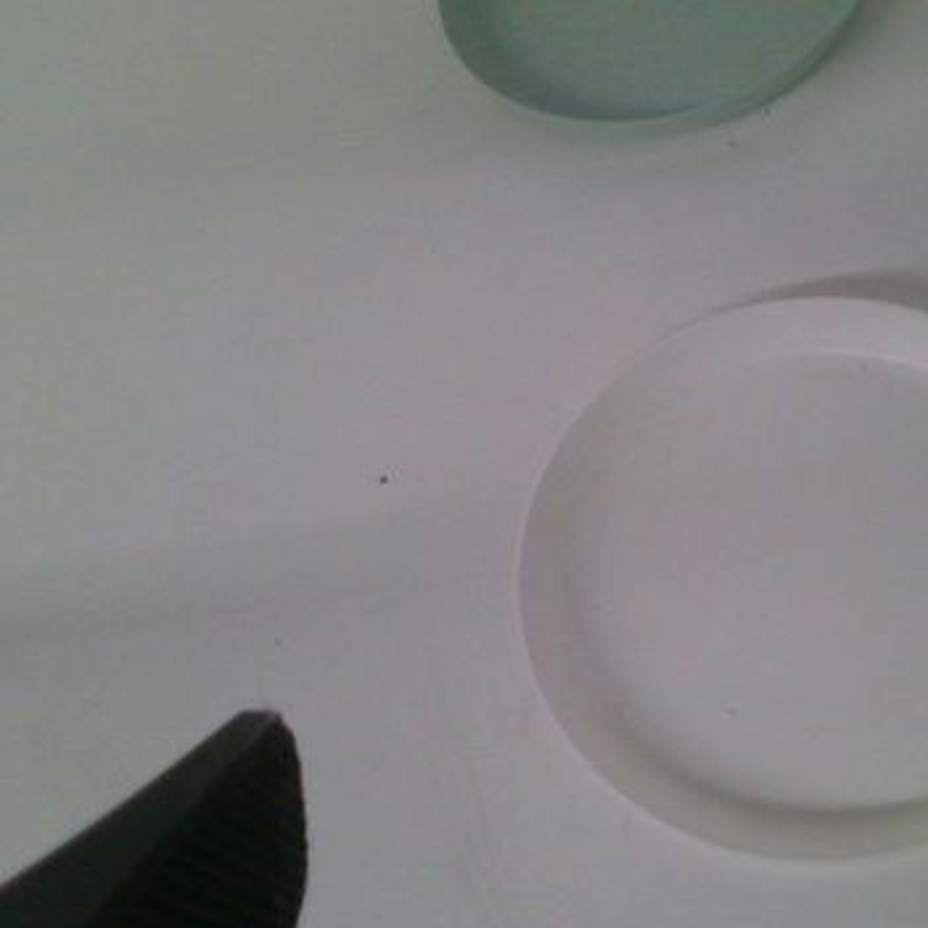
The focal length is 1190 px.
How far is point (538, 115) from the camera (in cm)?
48.2
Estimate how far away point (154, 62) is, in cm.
55.4
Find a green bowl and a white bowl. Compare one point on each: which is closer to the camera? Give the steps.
Green bowl: at (646, 51), depth ≈ 49.7 cm
White bowl: at (828, 561), depth ≈ 39.3 cm
Comparison: 39.3 < 49.7
Closer to the camera: white bowl
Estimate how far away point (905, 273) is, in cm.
42.9
